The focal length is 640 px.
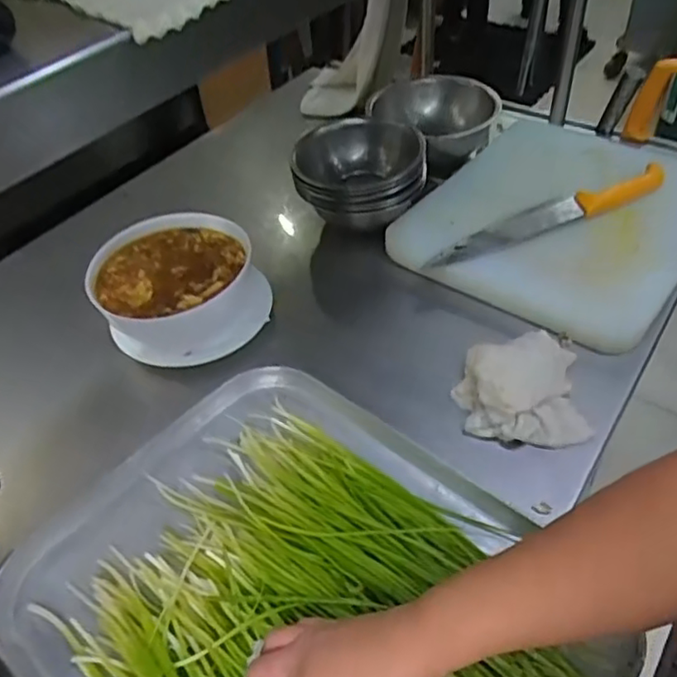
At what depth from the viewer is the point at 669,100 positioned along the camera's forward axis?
2.017 meters

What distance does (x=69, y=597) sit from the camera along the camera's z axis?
541 millimetres

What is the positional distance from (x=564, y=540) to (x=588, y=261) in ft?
1.717

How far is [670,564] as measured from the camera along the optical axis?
354 millimetres

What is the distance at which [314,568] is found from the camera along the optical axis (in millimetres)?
530

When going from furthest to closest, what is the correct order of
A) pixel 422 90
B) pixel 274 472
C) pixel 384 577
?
pixel 422 90
pixel 274 472
pixel 384 577

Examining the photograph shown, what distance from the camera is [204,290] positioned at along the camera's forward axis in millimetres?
717

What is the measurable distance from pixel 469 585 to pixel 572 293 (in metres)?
0.499

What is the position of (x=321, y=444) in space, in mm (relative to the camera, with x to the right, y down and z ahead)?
(-16, 104, 621)

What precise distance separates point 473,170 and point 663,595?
719 millimetres

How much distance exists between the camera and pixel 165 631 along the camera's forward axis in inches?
19.83

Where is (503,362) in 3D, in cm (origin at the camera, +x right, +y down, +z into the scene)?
(17.2, 2.5, 65.5)

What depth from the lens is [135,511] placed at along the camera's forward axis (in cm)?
59.1

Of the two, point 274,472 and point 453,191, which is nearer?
point 274,472

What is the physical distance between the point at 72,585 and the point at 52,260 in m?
0.526

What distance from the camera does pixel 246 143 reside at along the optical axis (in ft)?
3.764

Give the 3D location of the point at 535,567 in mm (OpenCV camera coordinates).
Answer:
(121, 141, 383)

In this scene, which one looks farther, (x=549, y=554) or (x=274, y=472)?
(x=274, y=472)

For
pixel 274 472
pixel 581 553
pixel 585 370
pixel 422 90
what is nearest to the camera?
pixel 581 553

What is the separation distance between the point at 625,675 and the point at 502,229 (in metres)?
0.537

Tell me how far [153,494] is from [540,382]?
399 millimetres

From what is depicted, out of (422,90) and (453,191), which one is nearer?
(453,191)

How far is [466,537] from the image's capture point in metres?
0.545
